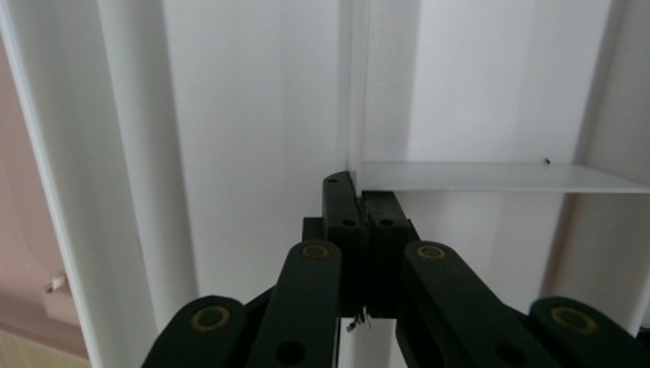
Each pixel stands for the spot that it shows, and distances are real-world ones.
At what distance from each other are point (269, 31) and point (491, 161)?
104 mm

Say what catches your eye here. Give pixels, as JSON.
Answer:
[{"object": "thin divider wall", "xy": [491, 177]}]

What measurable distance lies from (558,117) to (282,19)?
4.55 inches

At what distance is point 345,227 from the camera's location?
7.9cm

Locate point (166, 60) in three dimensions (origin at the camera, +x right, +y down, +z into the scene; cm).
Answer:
(-6.6, -5.1, 13.7)

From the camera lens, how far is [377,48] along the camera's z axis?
122mm

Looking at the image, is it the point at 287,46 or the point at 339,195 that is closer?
the point at 339,195

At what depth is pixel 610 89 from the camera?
126 mm

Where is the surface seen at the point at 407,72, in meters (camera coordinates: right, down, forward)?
(0.031, -0.043, 0.127)

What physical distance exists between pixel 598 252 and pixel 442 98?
0.288 ft

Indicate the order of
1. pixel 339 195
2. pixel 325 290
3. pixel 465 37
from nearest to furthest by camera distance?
1. pixel 325 290
2. pixel 339 195
3. pixel 465 37

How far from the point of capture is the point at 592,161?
13.4cm

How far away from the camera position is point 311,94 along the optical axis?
0.13 meters

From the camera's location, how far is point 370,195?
9.7 cm

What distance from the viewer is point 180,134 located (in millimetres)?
151

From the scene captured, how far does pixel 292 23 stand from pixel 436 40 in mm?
54

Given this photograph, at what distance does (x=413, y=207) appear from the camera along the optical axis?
14.9 centimetres

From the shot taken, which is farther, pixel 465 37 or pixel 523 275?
pixel 523 275
